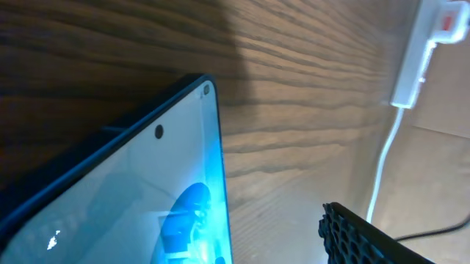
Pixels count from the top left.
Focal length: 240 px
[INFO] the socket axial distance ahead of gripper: 29.0 centimetres
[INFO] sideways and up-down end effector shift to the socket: 28.2 centimetres right, 6.6 centimetres up
